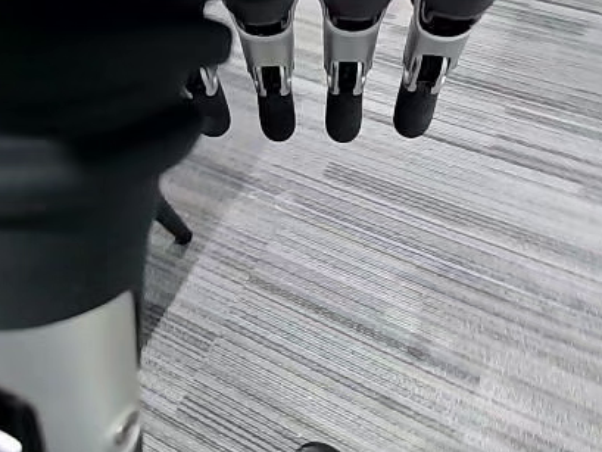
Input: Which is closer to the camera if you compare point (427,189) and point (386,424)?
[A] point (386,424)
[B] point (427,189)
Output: A
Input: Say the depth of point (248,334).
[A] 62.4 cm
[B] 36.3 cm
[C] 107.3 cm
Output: A
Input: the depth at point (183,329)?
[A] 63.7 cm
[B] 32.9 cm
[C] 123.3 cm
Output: A
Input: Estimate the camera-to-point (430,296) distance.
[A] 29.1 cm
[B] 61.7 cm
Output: B
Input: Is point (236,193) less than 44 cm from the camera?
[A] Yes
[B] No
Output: B
